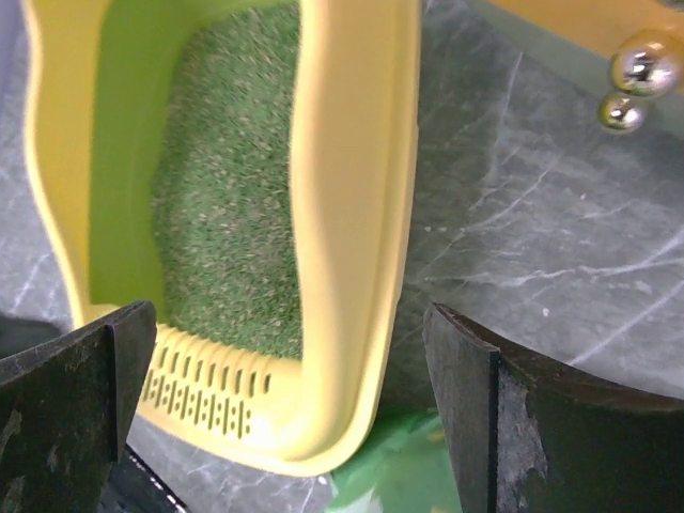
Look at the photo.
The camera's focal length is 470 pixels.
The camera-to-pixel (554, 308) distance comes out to 31 cm.
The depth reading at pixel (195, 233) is 39 cm.
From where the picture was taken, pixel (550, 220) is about 30 cm away.
